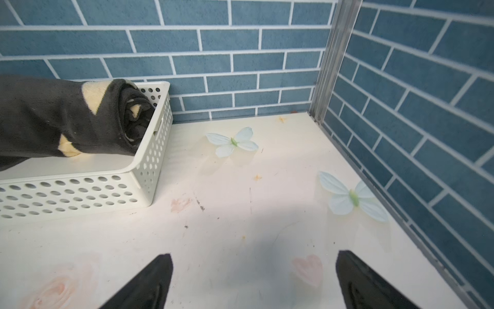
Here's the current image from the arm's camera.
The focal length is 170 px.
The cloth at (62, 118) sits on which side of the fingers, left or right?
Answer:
left
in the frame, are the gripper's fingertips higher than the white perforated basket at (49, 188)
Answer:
no
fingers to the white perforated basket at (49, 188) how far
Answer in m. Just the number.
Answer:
0.275
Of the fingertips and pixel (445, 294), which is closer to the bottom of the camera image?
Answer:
pixel (445, 294)
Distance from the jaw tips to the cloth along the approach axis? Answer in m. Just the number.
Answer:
0.209
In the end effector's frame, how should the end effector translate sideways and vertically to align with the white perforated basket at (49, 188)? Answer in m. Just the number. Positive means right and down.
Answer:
(-0.248, 0.038)
